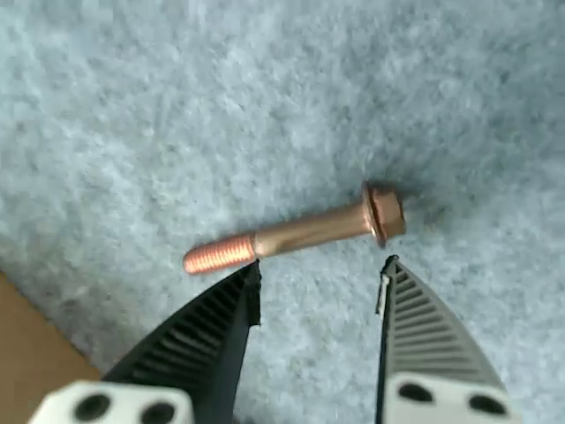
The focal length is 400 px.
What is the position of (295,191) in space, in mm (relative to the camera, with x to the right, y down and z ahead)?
(4, -6, 130)

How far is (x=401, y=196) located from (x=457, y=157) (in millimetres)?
20

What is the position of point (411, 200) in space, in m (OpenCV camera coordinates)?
(0.041, -0.003, 0.125)

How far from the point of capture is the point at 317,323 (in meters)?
0.148

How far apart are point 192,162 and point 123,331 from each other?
80mm

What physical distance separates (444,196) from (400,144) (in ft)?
0.071

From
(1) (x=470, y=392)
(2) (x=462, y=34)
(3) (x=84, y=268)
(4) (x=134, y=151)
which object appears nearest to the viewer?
(1) (x=470, y=392)

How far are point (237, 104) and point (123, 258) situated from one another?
0.073m

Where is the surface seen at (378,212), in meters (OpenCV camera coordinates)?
(0.028, 0.000, 0.118)

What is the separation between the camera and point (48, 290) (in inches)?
6.23

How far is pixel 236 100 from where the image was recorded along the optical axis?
0.121 m

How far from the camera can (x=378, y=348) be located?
0.148 metres

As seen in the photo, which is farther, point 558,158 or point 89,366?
point 89,366

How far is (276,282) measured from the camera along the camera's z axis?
0.143m

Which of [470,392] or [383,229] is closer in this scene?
[470,392]

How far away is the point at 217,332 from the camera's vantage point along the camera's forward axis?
0.098 metres

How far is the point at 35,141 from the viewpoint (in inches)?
5.29

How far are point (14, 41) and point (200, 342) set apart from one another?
0.109 m

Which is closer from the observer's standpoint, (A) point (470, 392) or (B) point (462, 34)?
(A) point (470, 392)

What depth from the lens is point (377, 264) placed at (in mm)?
136

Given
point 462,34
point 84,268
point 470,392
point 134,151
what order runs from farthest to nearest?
point 84,268 → point 134,151 → point 462,34 → point 470,392

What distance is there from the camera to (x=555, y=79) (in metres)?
0.108
